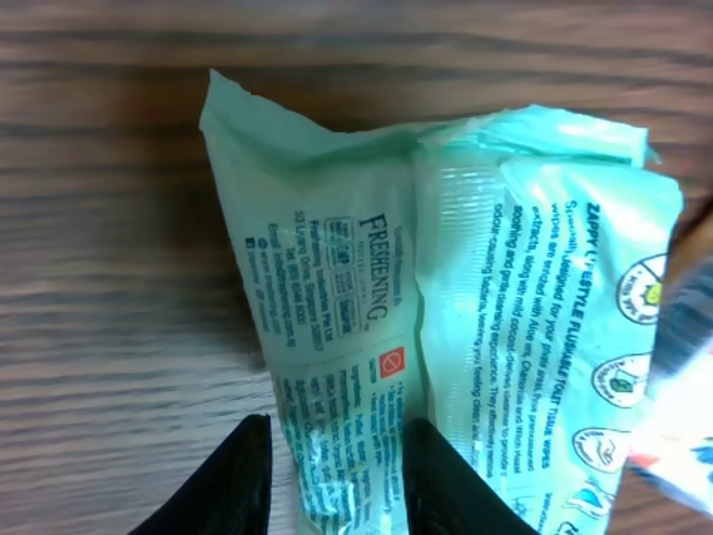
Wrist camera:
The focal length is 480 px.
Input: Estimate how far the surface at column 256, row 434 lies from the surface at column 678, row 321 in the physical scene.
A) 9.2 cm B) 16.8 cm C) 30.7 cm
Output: A) 9.2 cm
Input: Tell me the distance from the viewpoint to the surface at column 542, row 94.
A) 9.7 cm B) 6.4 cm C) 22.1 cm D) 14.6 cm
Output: A) 9.7 cm
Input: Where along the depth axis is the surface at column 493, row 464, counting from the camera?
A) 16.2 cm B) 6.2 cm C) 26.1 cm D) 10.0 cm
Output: D) 10.0 cm
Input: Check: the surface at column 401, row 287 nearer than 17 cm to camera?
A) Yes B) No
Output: A) Yes
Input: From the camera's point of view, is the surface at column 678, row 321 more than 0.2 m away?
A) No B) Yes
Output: A) No
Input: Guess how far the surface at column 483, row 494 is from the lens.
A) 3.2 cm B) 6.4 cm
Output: B) 6.4 cm
